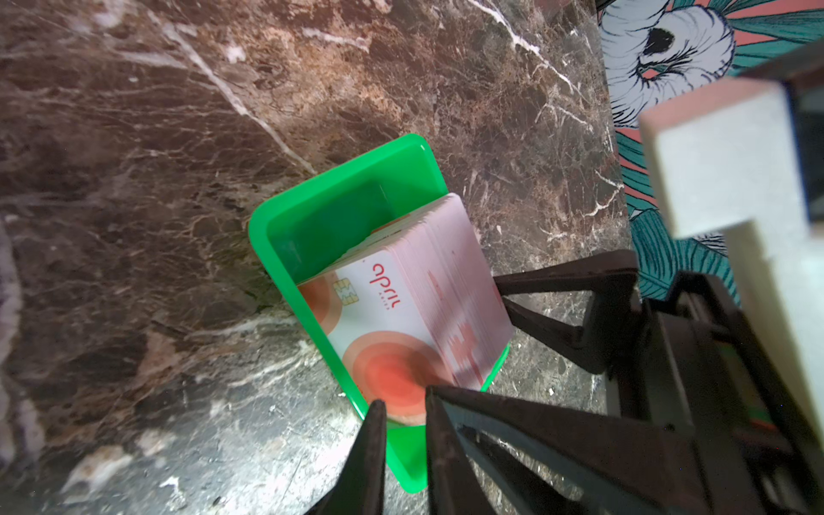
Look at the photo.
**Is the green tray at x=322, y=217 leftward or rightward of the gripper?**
left

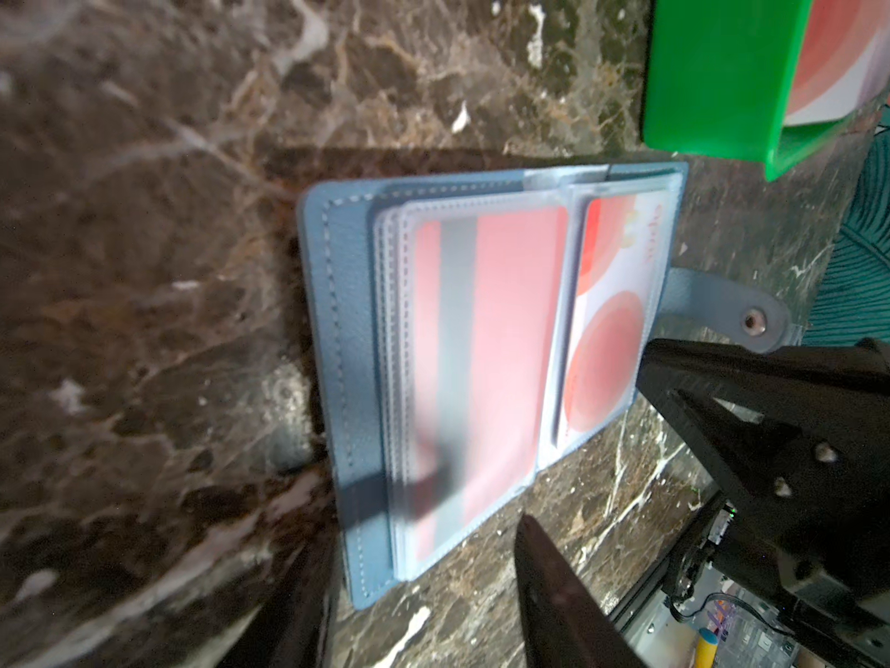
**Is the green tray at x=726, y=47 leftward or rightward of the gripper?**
right

